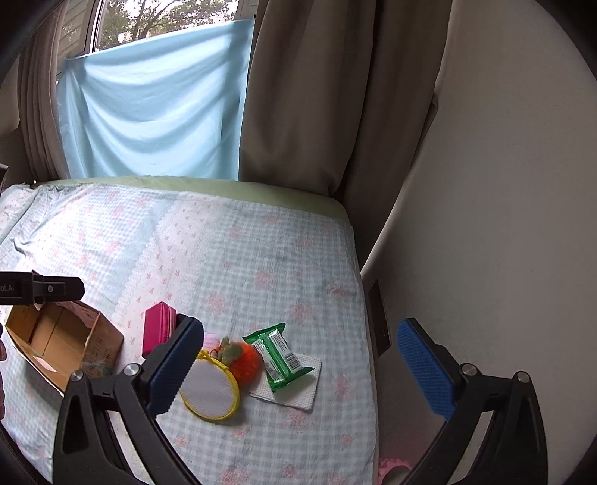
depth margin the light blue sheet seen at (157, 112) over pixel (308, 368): 38 centimetres
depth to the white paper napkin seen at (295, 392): 33 centimetres
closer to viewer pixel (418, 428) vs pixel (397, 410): Pixel (418, 428)
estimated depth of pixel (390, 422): 47 centimetres
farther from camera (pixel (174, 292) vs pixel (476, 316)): Pixel (174, 292)
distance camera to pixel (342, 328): 44 centimetres
